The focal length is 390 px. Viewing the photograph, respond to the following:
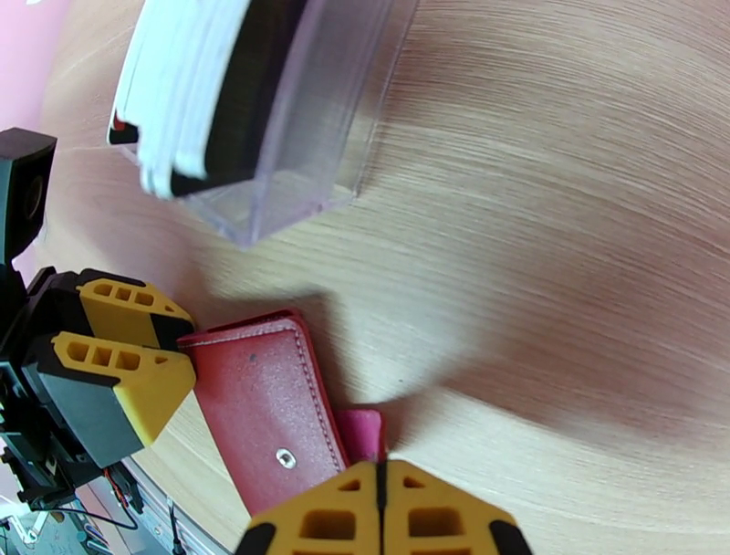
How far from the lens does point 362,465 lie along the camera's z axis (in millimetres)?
84

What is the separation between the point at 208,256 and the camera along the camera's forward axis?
155 mm

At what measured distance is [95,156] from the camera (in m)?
0.209

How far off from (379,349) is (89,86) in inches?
12.59

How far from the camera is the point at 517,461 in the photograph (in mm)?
107

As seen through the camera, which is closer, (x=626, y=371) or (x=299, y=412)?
(x=626, y=371)

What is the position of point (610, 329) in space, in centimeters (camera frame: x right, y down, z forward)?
(6.2, 1.1, 8.8)

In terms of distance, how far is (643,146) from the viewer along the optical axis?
7.4 centimetres

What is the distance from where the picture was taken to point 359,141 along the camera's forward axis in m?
0.111

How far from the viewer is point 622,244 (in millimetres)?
83

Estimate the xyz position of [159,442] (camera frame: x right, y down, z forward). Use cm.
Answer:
(-16.2, 11.5, 23.1)

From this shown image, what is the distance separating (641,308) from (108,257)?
0.289m

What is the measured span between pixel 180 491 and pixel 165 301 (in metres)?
0.179

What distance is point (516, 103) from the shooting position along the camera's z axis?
88 mm

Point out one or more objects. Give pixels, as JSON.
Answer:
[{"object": "clear rack", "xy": [302, 183]}, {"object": "cards", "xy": [183, 92]}]

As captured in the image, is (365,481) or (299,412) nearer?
(365,481)

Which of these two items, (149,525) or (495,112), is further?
(149,525)

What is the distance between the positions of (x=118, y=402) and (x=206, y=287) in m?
0.068
